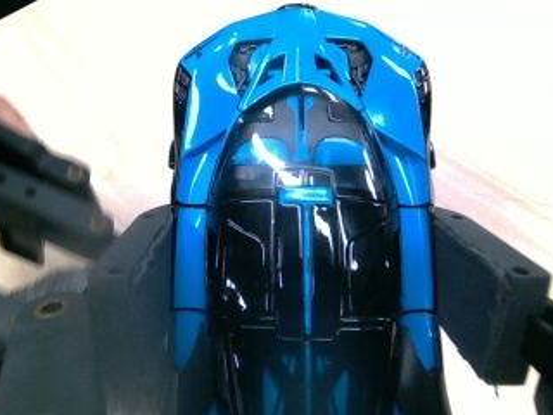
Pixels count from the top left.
depth from camera for the blue car at <305, 199>
3.0 in.
What depth would a depth sensor at the camera report for the spot at pixel <139, 57>?
13.0 in.
The spot at pixel <432, 31> nearer to the lens than the spot at pixel <12, 44>?
Yes.
Could you estimate how far the spot at pixel <457, 289> is from the camera?
3.1 in.
how far away is the spot at pixel <507, 332> from the camera in this shot
2.7 in.
Which of the two, the spot at pixel <166, 59> or the spot at pixel <71, 194>, is further from the camera?
The spot at pixel <166, 59>.
